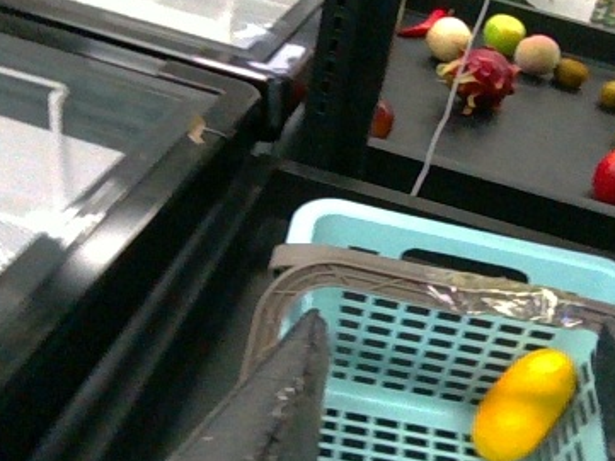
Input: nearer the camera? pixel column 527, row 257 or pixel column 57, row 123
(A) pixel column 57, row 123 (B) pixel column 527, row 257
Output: (B) pixel column 527, row 257
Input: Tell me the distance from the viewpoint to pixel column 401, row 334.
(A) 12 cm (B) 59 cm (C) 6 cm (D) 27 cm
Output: (B) 59 cm
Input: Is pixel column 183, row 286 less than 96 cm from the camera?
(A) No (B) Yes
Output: (B) Yes
